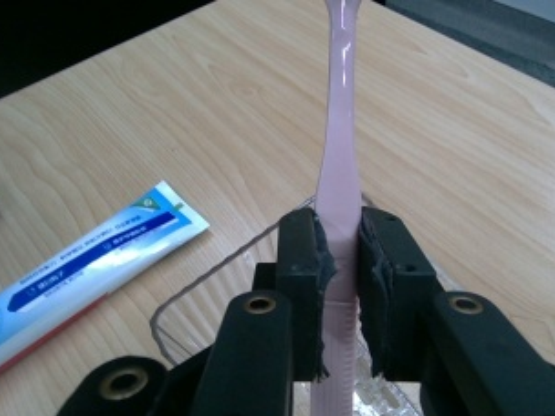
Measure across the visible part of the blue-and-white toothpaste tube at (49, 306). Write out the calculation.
Actual span: about 3.6 cm
Edge pixels: (28, 276), (63, 326)
Span in the image = sqrt((63 - 28)^2 + (326 - 276)^2) = 61 px
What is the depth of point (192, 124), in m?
0.35
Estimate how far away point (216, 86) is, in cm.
37.6
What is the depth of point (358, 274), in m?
0.10
